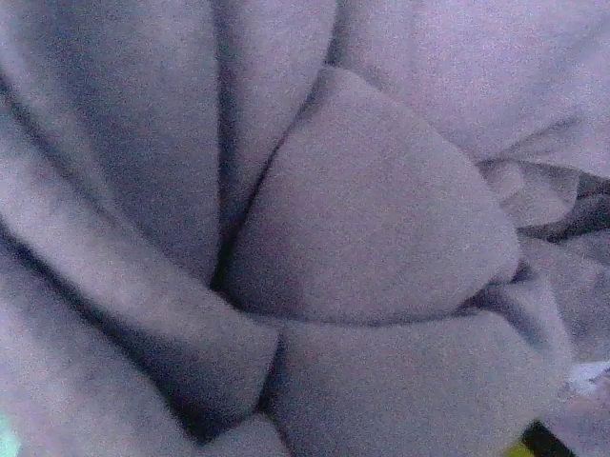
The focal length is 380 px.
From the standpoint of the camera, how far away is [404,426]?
0.054 m
